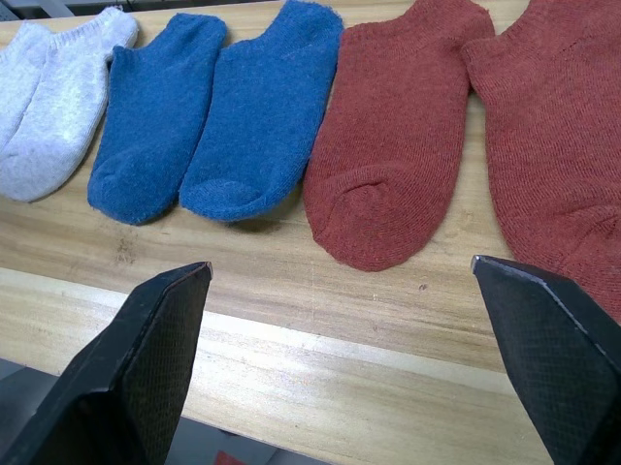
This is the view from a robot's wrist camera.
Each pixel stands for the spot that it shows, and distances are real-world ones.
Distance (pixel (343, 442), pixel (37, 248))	23 cm
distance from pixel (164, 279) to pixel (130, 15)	35 cm
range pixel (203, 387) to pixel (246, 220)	9 cm
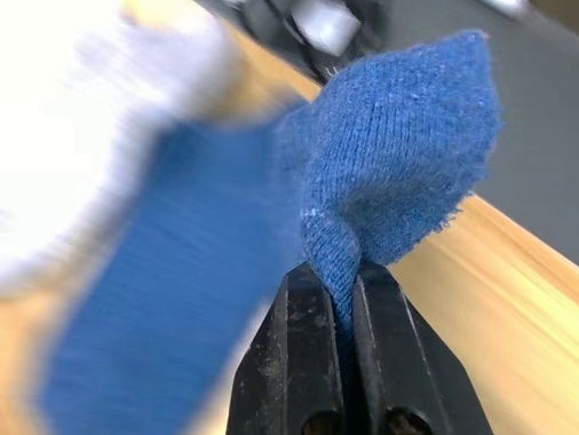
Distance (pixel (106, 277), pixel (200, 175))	6 cm
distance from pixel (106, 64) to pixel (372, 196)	18 cm
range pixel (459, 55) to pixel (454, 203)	3 cm
